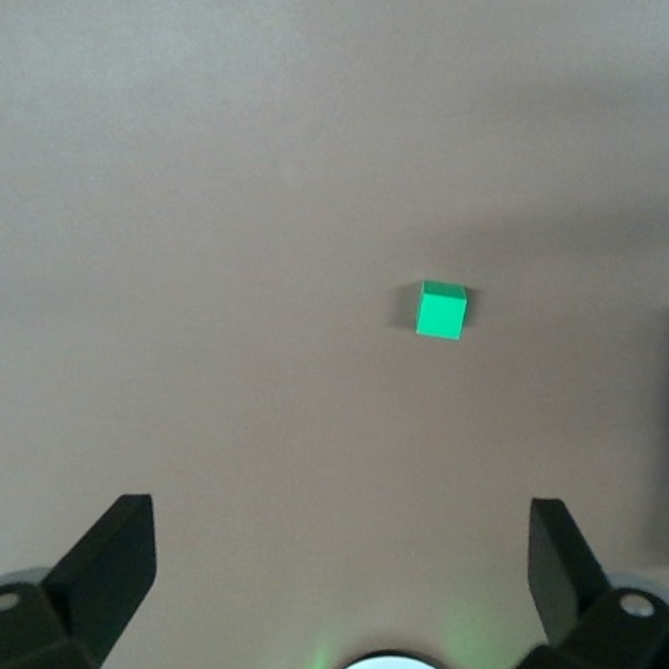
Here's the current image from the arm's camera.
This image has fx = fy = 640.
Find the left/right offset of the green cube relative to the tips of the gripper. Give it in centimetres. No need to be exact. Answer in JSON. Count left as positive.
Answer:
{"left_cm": -6}
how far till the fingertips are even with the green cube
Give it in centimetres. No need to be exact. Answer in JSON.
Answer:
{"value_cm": 35}
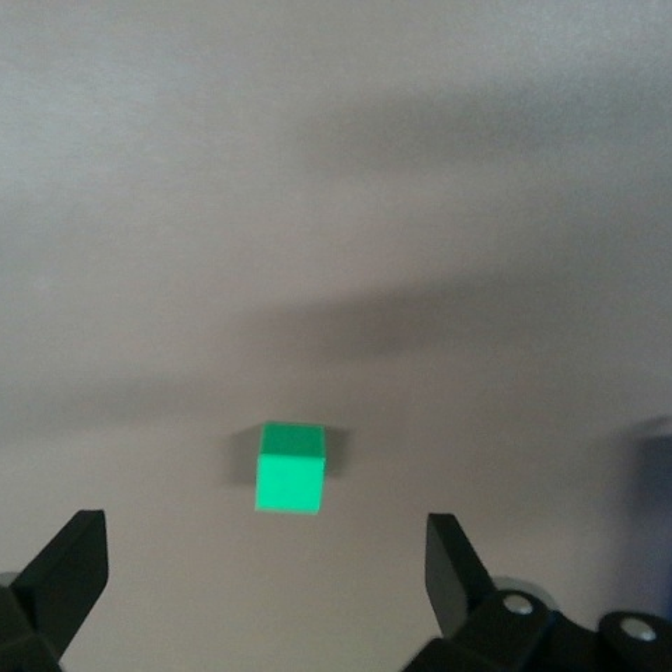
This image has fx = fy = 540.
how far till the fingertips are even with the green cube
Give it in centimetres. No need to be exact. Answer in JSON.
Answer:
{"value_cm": 11}
